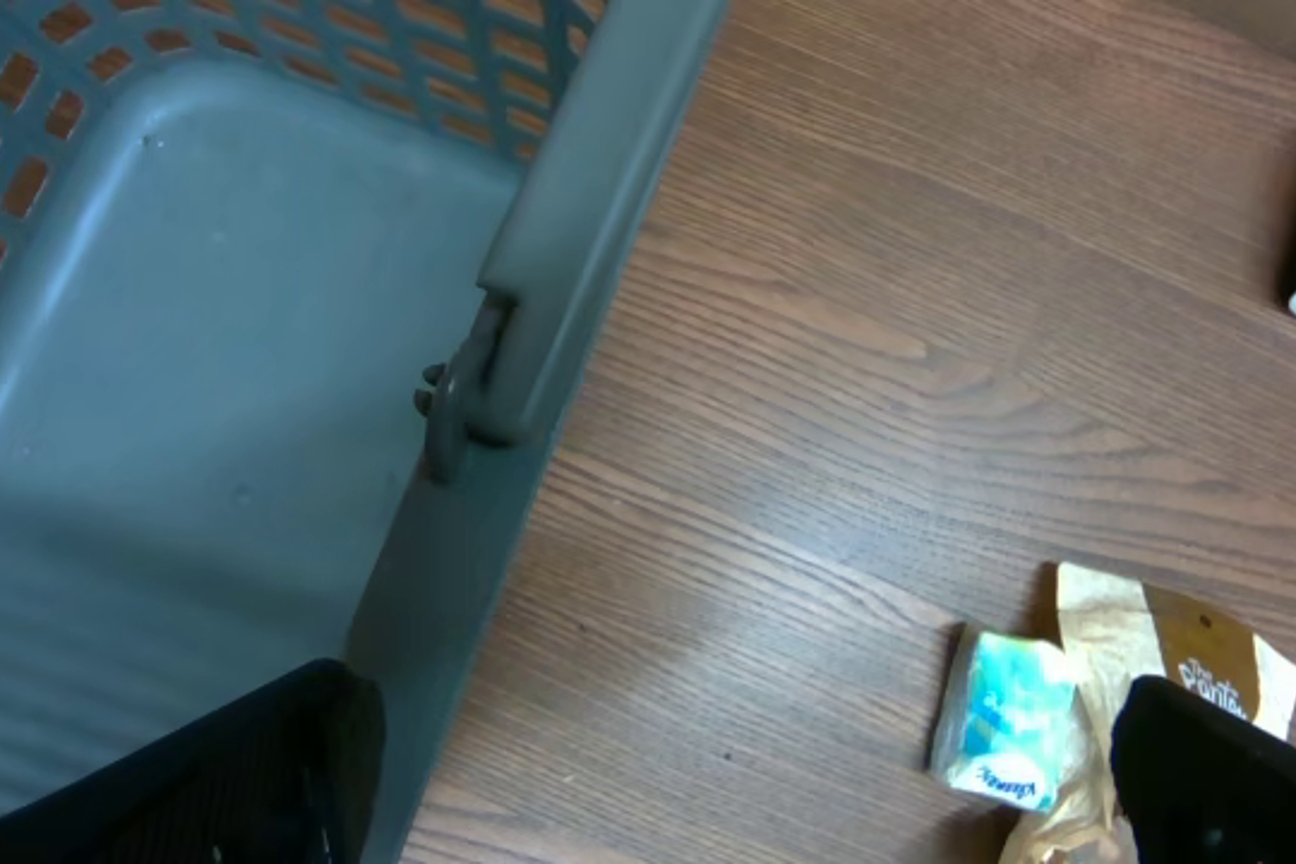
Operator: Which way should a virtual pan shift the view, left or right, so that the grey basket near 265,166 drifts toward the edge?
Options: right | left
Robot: right
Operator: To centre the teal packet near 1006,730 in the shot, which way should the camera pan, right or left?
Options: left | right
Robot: right
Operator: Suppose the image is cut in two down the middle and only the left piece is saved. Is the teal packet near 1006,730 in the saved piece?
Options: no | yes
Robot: no
